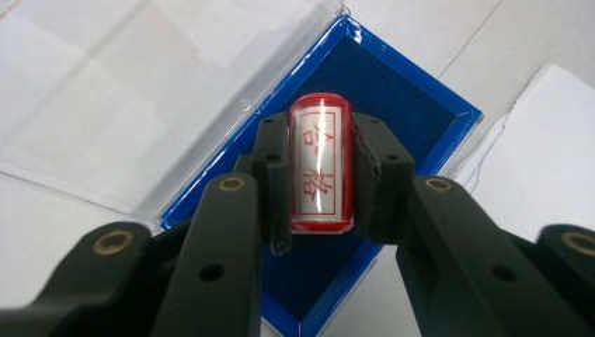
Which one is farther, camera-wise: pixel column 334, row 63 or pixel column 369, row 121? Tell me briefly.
Pixel column 334, row 63 sits farther back.
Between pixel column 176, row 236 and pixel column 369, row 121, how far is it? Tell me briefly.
About 72 millimetres, straight-line.
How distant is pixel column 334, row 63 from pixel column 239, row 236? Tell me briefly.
Roughly 110 millimetres in a straight line.
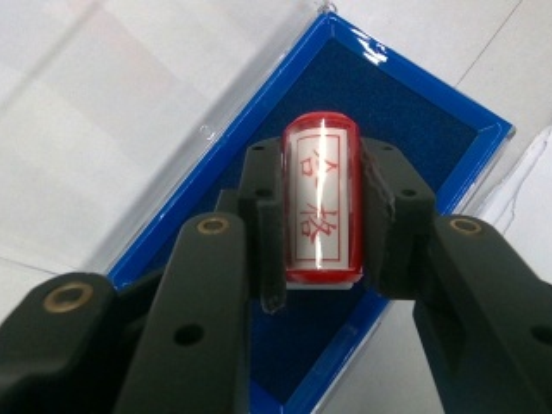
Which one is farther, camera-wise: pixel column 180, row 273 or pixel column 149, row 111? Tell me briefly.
Pixel column 149, row 111 sits farther back.
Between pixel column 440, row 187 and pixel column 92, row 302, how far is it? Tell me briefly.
About 112 millimetres, straight-line.
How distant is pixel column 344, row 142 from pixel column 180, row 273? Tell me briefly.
Roughly 60 millimetres in a straight line.
